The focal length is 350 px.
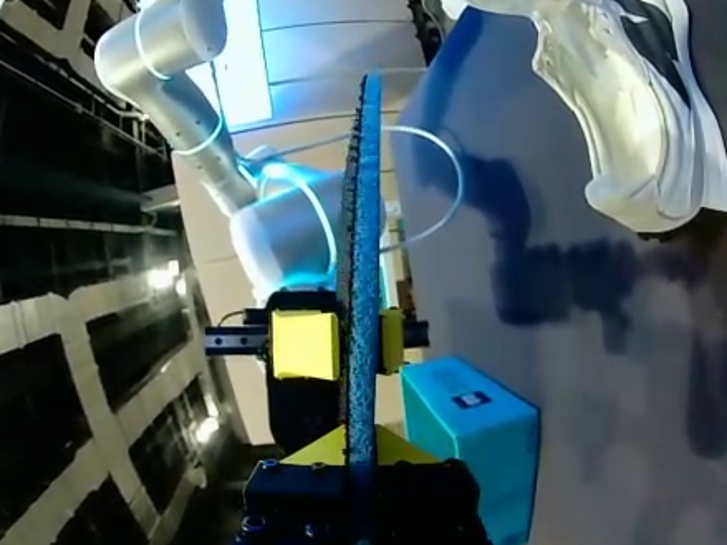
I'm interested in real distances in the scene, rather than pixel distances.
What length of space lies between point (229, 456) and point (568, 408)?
7732 mm

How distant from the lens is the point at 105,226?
14.591 ft

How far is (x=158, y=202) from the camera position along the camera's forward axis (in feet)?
18.133

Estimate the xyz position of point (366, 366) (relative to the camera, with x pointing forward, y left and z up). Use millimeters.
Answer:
(90, -1, -25)

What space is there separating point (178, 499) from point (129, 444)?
5.034ft

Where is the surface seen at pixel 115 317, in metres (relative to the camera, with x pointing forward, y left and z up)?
(4.518, 3.949, -0.650)

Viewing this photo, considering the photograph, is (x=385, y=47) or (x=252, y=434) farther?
(x=252, y=434)

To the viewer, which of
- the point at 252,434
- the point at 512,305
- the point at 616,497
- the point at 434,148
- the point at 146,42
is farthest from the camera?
the point at 252,434

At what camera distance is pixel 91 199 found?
4.174 meters

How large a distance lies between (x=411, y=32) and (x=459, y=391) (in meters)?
2.564

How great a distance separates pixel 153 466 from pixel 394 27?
668.9 cm

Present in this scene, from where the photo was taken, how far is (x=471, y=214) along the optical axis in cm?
60.7

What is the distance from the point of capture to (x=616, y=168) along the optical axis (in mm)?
189

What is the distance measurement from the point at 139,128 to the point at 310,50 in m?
5.156

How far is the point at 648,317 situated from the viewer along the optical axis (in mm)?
242

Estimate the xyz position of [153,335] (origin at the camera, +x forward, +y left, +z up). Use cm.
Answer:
(535.6, 374.6, -107.1)

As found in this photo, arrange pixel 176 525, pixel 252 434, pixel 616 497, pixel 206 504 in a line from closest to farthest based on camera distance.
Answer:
pixel 616 497, pixel 252 434, pixel 176 525, pixel 206 504

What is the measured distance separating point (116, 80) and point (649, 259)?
0.642 metres

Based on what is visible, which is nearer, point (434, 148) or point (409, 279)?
point (434, 148)

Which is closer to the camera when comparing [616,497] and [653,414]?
[653,414]

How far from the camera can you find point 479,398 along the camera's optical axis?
1.776 ft

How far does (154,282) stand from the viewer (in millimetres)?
5659

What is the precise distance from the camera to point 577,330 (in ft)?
1.164
